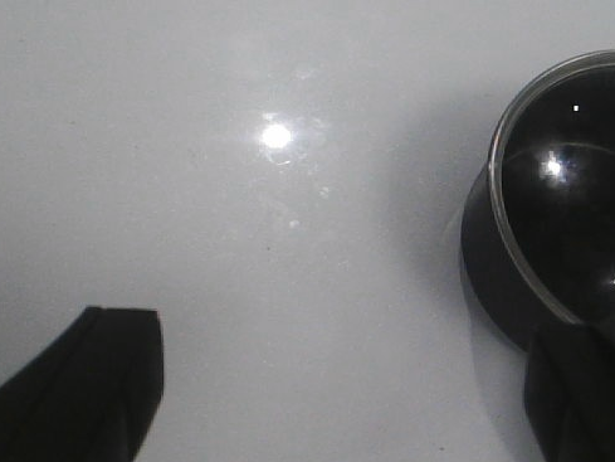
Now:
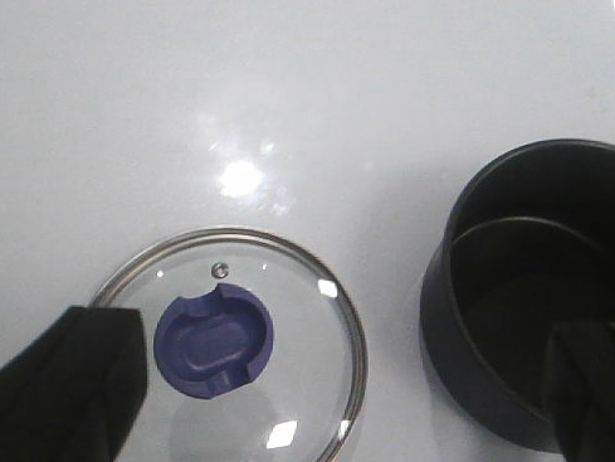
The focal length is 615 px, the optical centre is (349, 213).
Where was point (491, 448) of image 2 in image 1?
hidden
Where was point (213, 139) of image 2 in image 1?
[246, 64]
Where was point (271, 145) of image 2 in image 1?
[306, 71]
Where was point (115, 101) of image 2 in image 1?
[147, 26]
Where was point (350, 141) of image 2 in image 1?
[388, 67]
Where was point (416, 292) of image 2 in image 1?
[456, 221]
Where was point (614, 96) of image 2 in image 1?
out of view
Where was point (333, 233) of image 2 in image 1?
[370, 160]
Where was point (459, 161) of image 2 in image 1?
[503, 87]
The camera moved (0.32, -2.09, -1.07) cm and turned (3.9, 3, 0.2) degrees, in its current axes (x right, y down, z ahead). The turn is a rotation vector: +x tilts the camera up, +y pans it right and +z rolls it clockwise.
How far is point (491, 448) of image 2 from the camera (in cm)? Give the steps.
Match in image 1: hidden, so can't triangulate
Depth by eye ≈ 37.1 cm
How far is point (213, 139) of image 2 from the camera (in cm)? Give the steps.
Match in image 1: (246, 64)
Lens distortion: small
Corrected for the turn = (246, 64) rotated by (-3.9, -3, -0.2) degrees = (214, 107)
Parallax in y = 107 - 139 = -32 px
Pixels from centre = 107 - 213 = -106 px
Depth = (focal length · move down - pixels from centre · move ahead) / parallax = (615 · (-2.09) - (-106) · (-1.07)) / (-32) = (-1285.35 - 113.42) / (-32) = -1398.77 / (-32) = 43.7 cm
